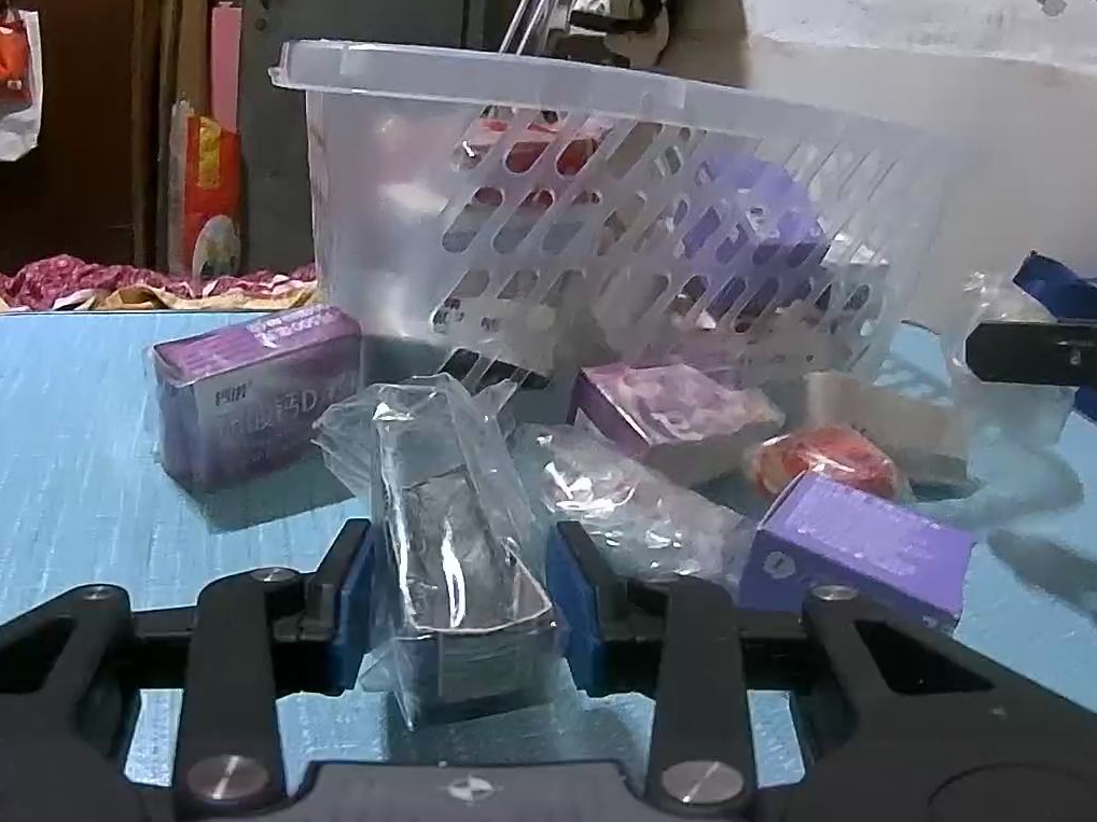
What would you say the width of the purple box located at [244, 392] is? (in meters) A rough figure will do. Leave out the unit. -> 0.05
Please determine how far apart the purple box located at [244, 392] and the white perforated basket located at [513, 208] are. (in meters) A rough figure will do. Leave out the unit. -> 0.10
